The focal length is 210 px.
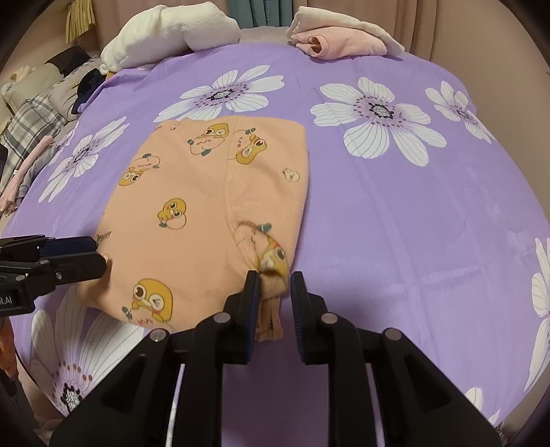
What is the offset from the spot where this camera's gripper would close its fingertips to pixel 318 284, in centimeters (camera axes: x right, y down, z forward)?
(2.8, 0.3, 0.6)

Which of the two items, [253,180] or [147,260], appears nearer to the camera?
[147,260]

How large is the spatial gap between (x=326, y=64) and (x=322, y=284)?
46.5 cm

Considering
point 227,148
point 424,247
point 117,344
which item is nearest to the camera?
point 117,344

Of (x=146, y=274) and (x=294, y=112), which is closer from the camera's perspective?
(x=146, y=274)

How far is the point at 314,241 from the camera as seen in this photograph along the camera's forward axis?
15.5 cm

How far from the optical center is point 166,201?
0.148m

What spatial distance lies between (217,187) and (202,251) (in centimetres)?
5.6

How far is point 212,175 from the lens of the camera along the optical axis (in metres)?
0.171

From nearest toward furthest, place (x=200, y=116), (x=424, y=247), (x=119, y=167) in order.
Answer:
(x=424, y=247) < (x=119, y=167) < (x=200, y=116)

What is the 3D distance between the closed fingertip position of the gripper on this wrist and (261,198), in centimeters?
5.8

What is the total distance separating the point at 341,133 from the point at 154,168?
0.711ft

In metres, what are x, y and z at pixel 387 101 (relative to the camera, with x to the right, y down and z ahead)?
(0.206, -0.229, 0.299)

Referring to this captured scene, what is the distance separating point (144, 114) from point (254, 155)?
36.0cm

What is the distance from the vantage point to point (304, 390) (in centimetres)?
9.8

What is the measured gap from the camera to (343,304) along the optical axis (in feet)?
0.414

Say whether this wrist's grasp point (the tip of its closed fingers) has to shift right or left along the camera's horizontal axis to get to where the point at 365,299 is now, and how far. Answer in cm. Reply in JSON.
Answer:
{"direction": "right", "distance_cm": 6.0}

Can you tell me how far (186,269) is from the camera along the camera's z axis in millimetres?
117

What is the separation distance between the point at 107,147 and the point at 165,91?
0.224m

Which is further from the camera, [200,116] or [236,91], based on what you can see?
[236,91]

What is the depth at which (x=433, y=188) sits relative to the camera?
182 mm

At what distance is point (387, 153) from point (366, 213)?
0.103 metres

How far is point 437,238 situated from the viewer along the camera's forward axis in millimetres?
148

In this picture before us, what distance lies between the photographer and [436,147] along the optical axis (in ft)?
0.742

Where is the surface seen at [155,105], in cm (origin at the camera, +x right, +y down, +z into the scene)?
(-26.9, -26.8, 36.1)

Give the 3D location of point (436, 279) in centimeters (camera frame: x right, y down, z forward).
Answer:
(12.8, 4.3, 12.8)

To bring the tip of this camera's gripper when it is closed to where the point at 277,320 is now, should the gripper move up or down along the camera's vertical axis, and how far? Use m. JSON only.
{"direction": "down", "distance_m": 0.021}
